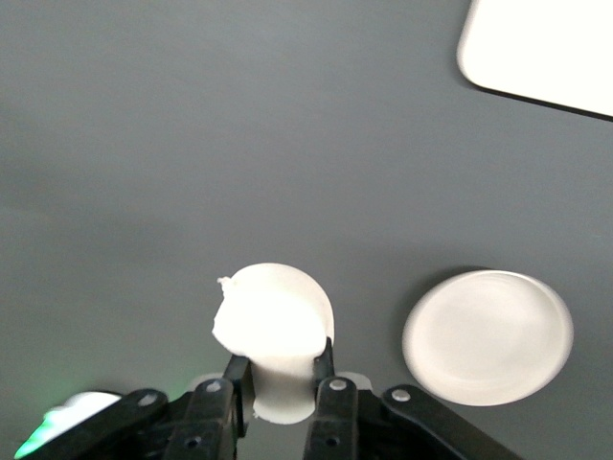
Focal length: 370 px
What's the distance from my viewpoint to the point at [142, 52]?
The point at [142, 52] has a depth from the camera of 43.8 centimeters.
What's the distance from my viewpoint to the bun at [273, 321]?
The bun at [273, 321] has a depth from the camera of 14.2 centimeters.
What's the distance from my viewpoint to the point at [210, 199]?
The point at [210, 199] has a depth from the camera of 48.3 centimeters.
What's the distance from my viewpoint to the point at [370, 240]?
The point at [370, 240] has a depth from the camera of 47.6 centimeters.
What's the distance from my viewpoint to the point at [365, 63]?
The point at [365, 63] has a depth from the camera of 41.7 centimeters.
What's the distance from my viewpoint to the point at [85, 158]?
The point at [85, 158] has a depth from the camera of 48.4 centimeters.
